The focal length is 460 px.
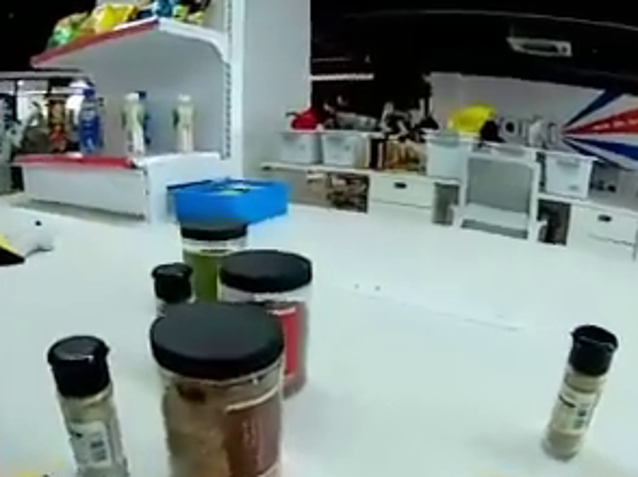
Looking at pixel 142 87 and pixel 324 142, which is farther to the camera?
pixel 324 142

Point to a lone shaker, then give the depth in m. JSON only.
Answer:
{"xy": [580, 391], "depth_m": 0.308}

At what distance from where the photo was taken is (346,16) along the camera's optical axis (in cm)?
513.9

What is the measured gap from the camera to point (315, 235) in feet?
3.427

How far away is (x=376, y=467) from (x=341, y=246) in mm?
668

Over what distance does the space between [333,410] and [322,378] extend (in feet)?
0.186

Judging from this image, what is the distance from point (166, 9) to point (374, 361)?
3.643 feet

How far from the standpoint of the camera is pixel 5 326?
1.612ft

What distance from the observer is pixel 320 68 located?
7.008 metres

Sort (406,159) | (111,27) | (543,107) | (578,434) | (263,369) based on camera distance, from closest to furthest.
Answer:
(263,369)
(578,434)
(111,27)
(406,159)
(543,107)

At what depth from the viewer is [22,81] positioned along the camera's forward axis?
5164 mm

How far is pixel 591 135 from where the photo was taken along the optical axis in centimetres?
683.4

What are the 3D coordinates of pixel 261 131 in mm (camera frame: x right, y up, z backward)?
(-417, 806, -3347)

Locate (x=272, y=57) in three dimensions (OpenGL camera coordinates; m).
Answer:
(-0.331, 1.402, -3.333)

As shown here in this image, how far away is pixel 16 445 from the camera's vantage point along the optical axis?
28.8 cm

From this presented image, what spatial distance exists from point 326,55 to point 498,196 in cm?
524.1

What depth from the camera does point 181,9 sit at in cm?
118.0

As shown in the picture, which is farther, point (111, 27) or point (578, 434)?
point (111, 27)
